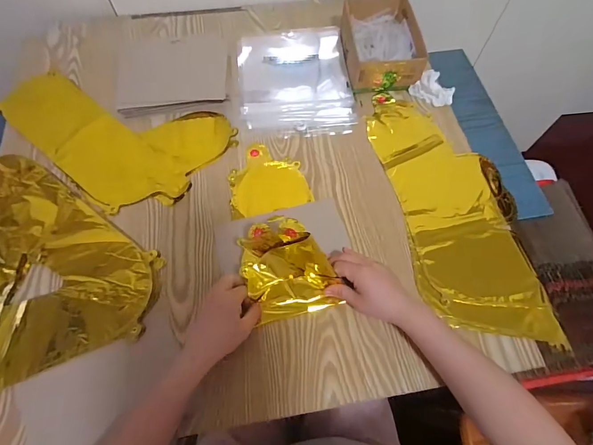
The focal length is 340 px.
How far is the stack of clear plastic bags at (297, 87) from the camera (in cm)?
64.6
